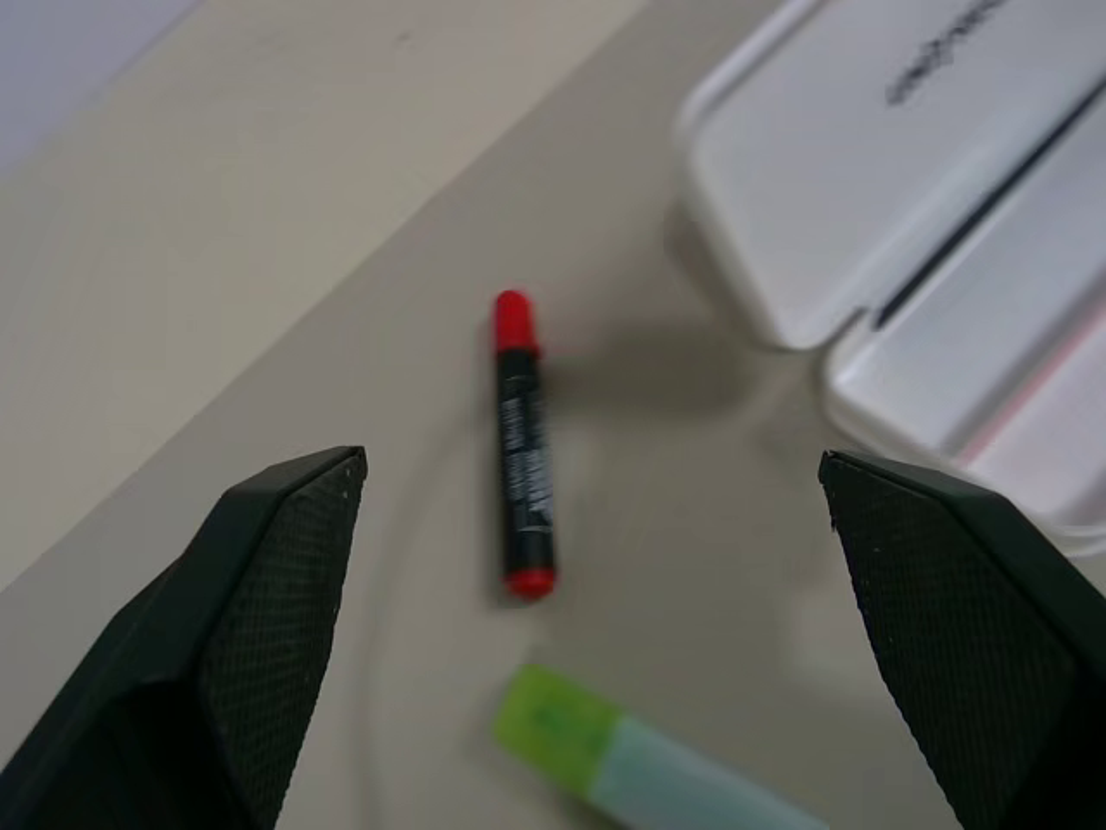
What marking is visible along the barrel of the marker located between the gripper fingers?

The barrel bears white printed lettering.

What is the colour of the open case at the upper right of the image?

The open case is white.

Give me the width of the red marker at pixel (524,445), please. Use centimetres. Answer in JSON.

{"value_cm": 1.8}

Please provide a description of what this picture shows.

The picture shows a black marker with red ends lying on a pale surface between two dark gripper fingers, with an open white case at the upper right and a green and light blue object at the bottom.

